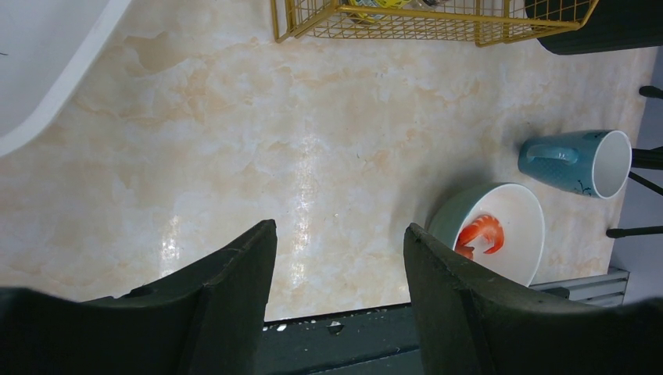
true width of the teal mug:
76 millimeters
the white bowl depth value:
425 millimeters
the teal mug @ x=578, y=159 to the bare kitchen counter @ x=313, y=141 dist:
309 millimeters
